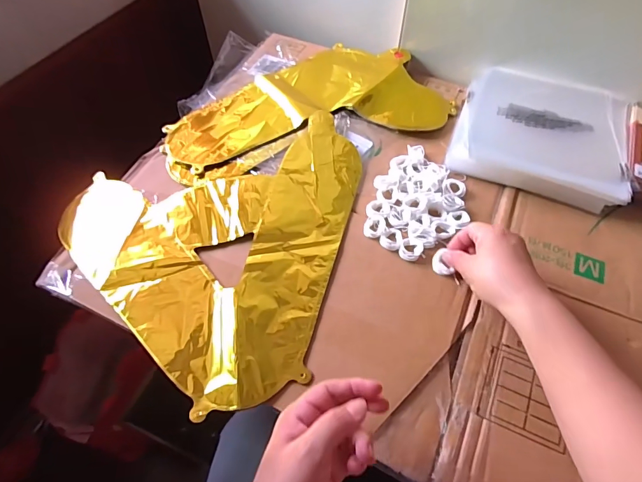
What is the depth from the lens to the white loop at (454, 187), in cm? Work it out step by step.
Edge pixels: (442, 187), (466, 187)
True size across the line of sight ≈ 3.2 cm
Size in the image = 466 − 442 = 24 px
Focal length ≈ 400 px
Depth = focal length × true size ÷ size in the image = 400 × 3.2 ÷ 24 = 53.3 cm
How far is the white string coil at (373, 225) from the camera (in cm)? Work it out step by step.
Edge pixels: (363, 228), (387, 228)
True size across the line of sight ≈ 2.9 cm
Size in the image = 387 − 363 = 24 px
Depth = focal length × true size ÷ size in the image = 400 × 2.9 ÷ 24 = 48.3 cm
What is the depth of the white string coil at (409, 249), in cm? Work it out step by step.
Edge pixels: (398, 249), (423, 249)
True size across the line of sight ≈ 3.0 cm
Size in the image = 423 − 398 = 25 px
Depth = focal length × true size ÷ size in the image = 400 × 3.0 ÷ 25 = 48.0 cm
